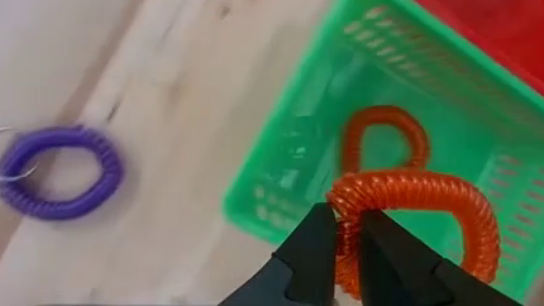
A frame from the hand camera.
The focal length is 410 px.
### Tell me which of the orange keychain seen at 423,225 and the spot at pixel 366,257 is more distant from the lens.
the orange keychain seen at 423,225

